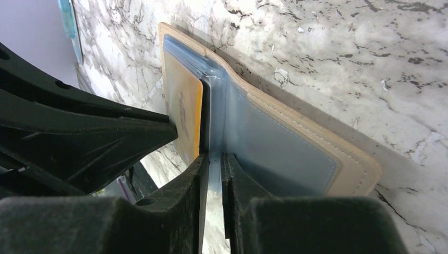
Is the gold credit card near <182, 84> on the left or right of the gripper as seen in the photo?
left
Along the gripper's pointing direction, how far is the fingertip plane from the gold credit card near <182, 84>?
1.7in
